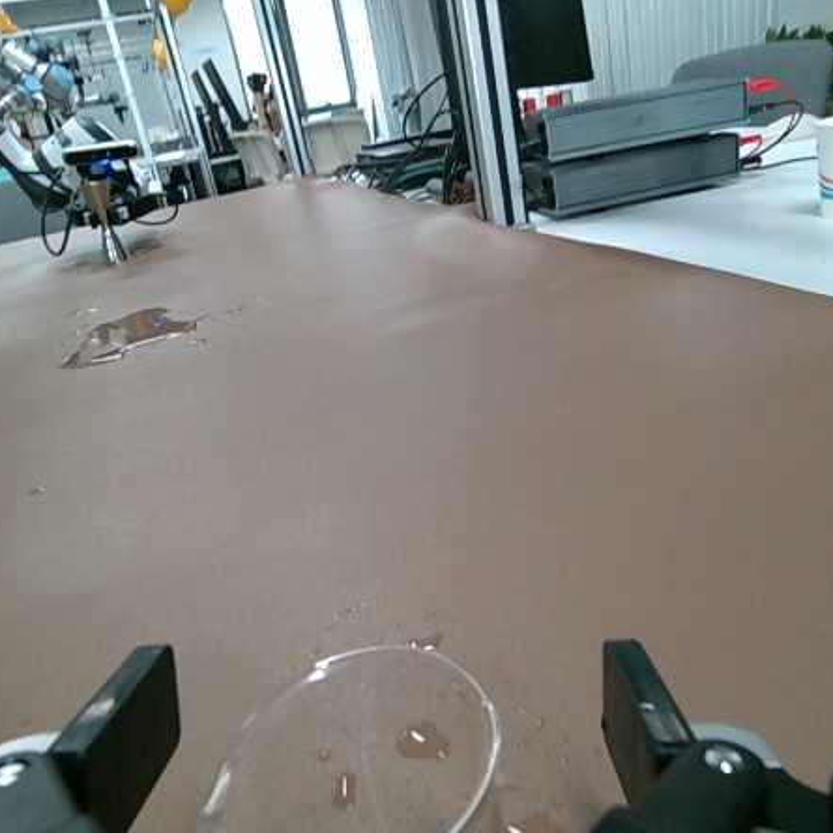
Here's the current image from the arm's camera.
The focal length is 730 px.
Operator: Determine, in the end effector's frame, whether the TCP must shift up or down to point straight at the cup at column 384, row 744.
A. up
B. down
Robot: B. down
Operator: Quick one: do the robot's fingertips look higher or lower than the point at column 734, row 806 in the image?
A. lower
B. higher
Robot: B. higher
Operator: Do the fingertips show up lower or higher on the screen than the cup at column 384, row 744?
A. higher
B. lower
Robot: A. higher
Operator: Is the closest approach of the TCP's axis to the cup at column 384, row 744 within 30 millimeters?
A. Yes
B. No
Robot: B. No
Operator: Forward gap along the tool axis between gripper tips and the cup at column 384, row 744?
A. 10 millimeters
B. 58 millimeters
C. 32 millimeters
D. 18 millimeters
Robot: C. 32 millimeters
